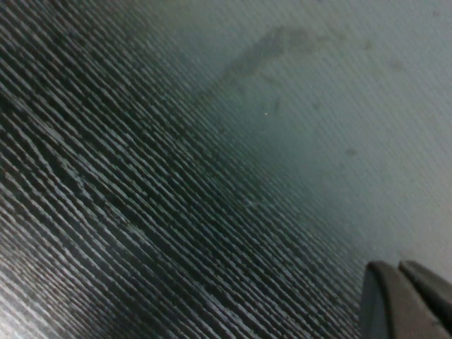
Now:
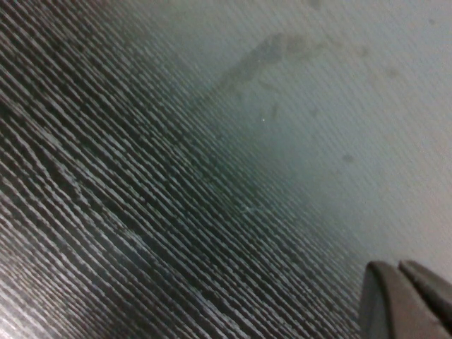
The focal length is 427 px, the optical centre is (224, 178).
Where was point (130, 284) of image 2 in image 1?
[133, 279]
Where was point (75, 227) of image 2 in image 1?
[78, 222]
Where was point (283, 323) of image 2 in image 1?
[286, 317]
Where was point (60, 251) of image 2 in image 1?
[63, 246]
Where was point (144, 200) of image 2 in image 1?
[147, 195]
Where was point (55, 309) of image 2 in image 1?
[58, 304]
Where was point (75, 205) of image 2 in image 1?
[78, 200]
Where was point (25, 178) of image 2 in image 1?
[28, 173]
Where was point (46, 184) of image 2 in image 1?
[48, 179]
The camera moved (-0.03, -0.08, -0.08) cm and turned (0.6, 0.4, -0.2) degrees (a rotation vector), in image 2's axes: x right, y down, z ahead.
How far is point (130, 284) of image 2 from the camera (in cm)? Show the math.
Match in image 1: (133, 279)
Lens distortion: small
Without the rotation = (133, 279) rotated by (-0.6, -0.4, 0.2) degrees = (129, 284)
Disparity in x = 129 − 130 = -1 px, too small to triangulate
Estimated depth ≈ 25.1 cm
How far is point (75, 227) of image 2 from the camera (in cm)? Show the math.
Match in image 1: (78, 222)
Lens distortion: small
Without the rotation = (78, 222) rotated by (-0.6, -0.4, 0.2) degrees = (74, 226)
Disparity in x = 74 − 75 = -1 px, too small to triangulate
Estimated depth ≈ 24.1 cm
